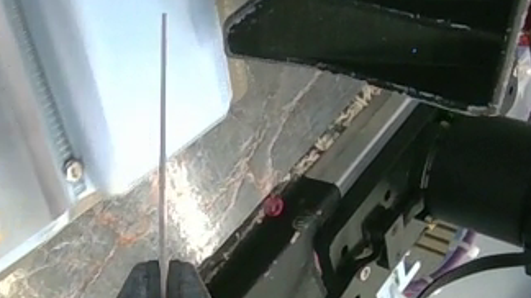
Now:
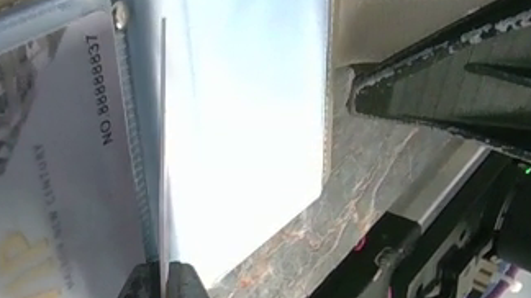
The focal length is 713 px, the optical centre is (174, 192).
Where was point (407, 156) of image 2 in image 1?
[302, 115]
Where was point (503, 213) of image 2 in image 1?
[428, 171]
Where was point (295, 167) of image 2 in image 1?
[151, 121]
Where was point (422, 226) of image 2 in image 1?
[341, 189]
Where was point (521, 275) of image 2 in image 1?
[484, 242]
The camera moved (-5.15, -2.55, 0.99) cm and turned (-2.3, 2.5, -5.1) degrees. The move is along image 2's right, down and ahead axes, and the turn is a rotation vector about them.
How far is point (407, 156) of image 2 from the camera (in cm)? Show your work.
Match in image 1: (302, 115)
Lens distortion: small
Corrected for the turn = (302, 115) rotated by (2.3, -2.5, 5.1) degrees = (278, 97)
Disparity in x = 278 - 407 = -129 px
Pixels from centre = 278 - 174 = 104 px
Depth = (focal length × move right - pixels from centre × move ahead) / disparity = (713 × (-5.15) - 104 × 0.99) / (-129) = (-3671.95 - 102.96) / (-129) = -3774.91 / (-129) = 29.3 cm
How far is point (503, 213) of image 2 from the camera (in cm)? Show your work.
Match in image 1: (428, 171)
Lens distortion: small
Corrected for the turn = (428, 171) rotated by (2.3, -2.5, 5.1) degrees = (396, 164)
Disparity in x = 396 - 503 = -107 px
Pixels from centre = 396 - 174 = 222 px
Depth = (focal length × move right - pixels from centre × move ahead) / disparity = (713 × (-5.15) - 222 × 0.99) / (-107) = (-3671.95 - 219.78) / (-107) = -3891.73 / (-107) = 36.4 cm
